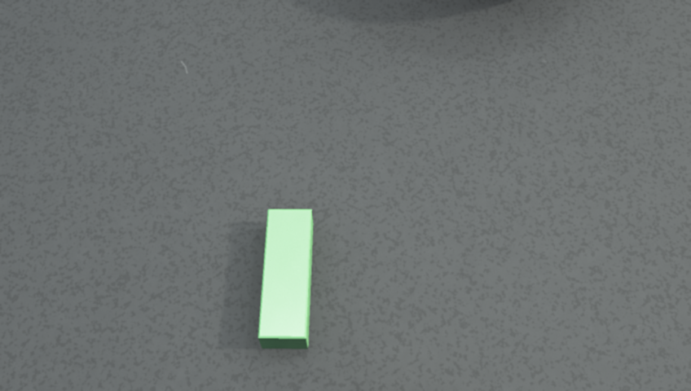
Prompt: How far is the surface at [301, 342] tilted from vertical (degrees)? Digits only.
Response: 0

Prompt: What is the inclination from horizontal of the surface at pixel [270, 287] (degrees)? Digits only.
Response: 0

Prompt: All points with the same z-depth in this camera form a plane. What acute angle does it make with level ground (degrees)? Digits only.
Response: 30

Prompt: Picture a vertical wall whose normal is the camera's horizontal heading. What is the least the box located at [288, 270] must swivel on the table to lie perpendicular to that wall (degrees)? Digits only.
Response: 2

